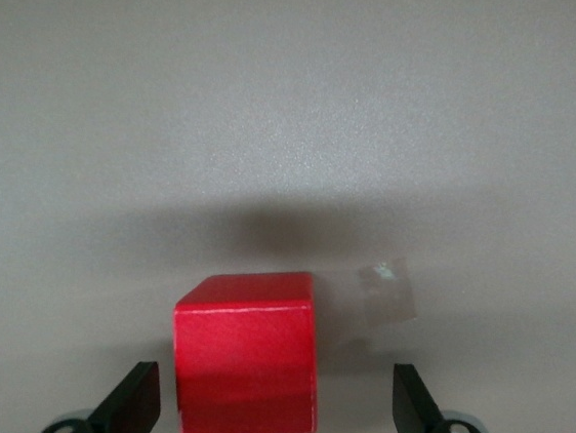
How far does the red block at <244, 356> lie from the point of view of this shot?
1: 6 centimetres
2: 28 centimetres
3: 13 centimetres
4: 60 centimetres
3: 13 centimetres
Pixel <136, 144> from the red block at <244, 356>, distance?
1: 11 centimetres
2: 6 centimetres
1: 11 centimetres
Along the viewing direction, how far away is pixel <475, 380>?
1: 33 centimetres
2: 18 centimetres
2: 18 centimetres
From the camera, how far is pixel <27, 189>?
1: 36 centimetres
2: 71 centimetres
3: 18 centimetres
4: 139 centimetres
3: 18 centimetres
